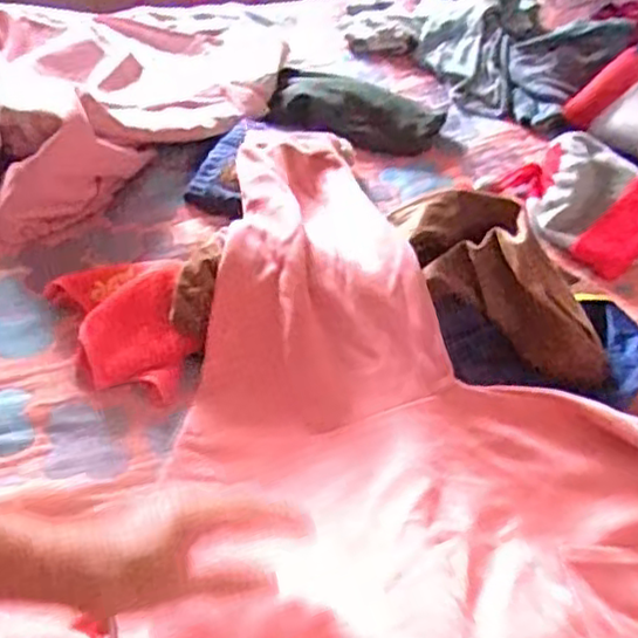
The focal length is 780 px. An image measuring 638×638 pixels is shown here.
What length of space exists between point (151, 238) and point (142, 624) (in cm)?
49.1

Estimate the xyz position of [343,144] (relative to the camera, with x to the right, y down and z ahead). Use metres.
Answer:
(0.031, -0.219, 0.987)

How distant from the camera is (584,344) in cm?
74.7

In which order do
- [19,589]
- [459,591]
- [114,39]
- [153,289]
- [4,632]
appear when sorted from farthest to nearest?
1. [114,39]
2. [153,289]
3. [459,591]
4. [4,632]
5. [19,589]

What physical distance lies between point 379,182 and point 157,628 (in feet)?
2.153

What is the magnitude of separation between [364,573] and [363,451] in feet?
0.461

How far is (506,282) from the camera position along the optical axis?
759 millimetres

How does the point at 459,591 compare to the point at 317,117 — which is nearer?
the point at 459,591

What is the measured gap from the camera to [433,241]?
2.605 ft

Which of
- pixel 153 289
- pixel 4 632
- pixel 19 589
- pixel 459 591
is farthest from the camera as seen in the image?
pixel 153 289

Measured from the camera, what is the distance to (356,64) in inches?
48.29

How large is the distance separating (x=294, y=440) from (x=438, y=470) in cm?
12.7

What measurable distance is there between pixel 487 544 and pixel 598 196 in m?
0.489

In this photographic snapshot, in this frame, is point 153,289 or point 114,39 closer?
point 153,289

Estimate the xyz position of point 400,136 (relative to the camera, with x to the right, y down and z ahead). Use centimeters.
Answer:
(11.1, -24.7, 106.9)

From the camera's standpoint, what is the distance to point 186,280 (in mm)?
748

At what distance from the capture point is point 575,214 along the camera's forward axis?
36.29 inches

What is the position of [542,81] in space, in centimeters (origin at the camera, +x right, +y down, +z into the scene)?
(31.5, -33.5, 111.6)

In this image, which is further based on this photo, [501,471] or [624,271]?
[624,271]

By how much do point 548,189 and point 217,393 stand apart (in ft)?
1.610

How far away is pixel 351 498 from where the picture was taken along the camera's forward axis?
2.040 ft

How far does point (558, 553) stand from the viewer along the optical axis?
0.629 m

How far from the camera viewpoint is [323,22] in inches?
50.27
